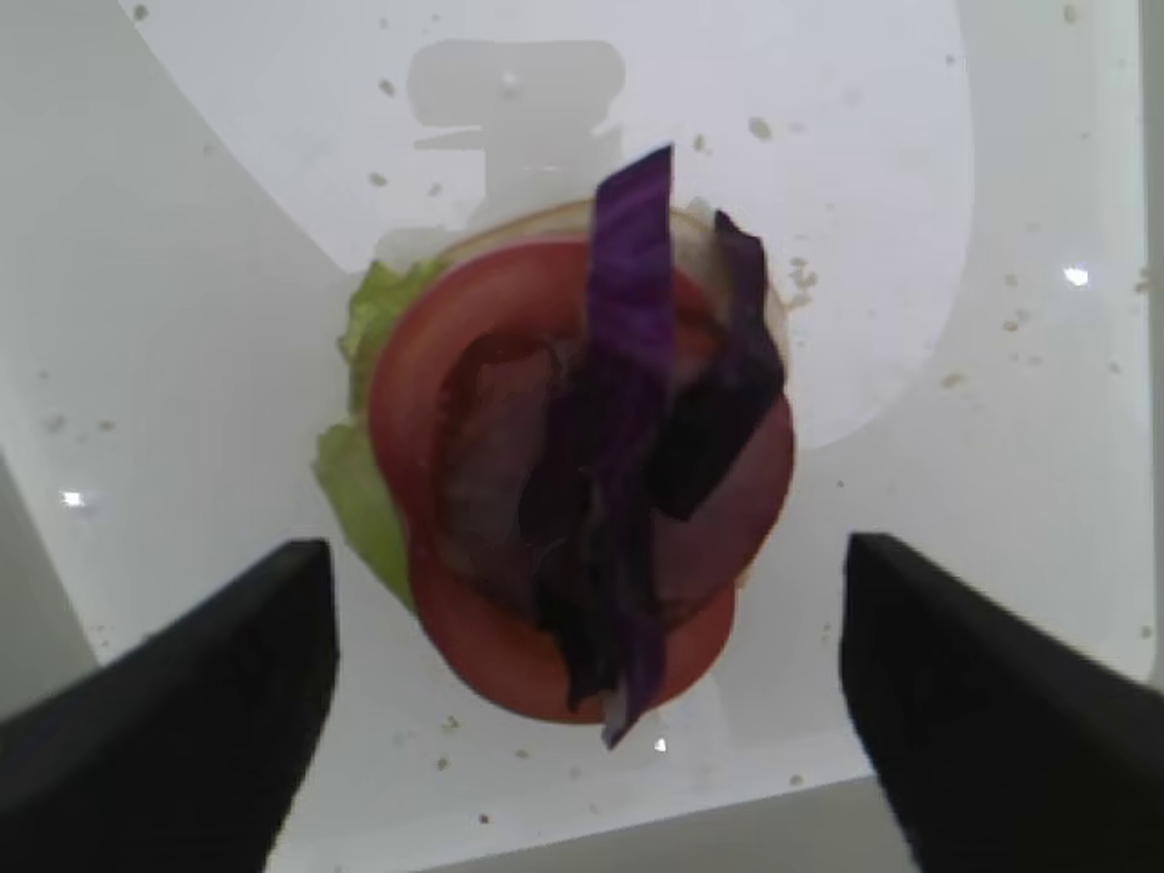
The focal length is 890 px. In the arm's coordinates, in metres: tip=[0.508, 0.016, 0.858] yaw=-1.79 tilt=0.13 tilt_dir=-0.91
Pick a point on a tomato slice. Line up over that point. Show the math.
Tomato slice: at (481, 364)
Spot straight below the gripper: (583, 559)
Gap right in the image: about -0.015 m
Gap up in the image: about 0.025 m
Image right, in the arm's axes = (cos(yaw), sin(yaw)) = (cos(-1.79), sin(-1.79)) = (-0.217, -0.976)
Image up, in the arm's axes = (-sin(yaw), cos(yaw)) = (0.976, -0.217)
Move = gap right * image right + gap up * image up = -0.015 * (-0.217, -0.976) + 0.025 * (0.976, -0.217) = (0.028, 0.009) m
New position = tip + move = (0.508, 0.016) + (0.028, 0.009) = (0.536, 0.025) m
Length of the move = sqrt(0.028^2 + 0.009^2) = 0.029 m
Lined up before the move (within 0.02 m)? 0.029 >= 0.02, so no
